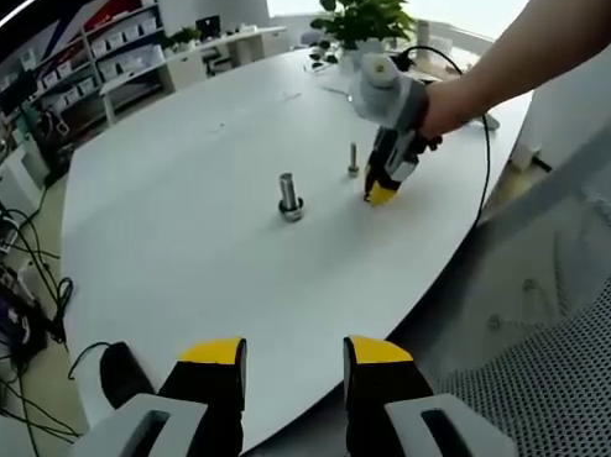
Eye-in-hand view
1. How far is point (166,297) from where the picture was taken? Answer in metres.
Depth: 0.301m.
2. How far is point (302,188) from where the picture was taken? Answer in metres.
Depth: 0.414m.
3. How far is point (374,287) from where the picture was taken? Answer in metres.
Depth: 0.290m.
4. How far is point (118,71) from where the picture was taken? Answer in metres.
Depth: 3.346m.
